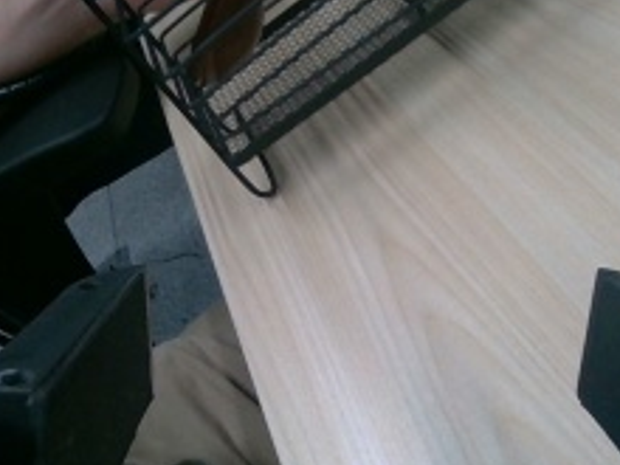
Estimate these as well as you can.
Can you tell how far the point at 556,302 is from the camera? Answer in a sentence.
The depth is 18.3 cm.
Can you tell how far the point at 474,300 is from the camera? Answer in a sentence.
The depth is 19.8 cm.
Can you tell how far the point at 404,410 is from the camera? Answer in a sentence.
The depth is 18.8 cm.
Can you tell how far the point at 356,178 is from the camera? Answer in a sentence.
The depth is 25.9 cm.
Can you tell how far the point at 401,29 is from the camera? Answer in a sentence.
The depth is 24.4 cm.
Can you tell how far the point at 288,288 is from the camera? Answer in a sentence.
The depth is 24.2 cm.
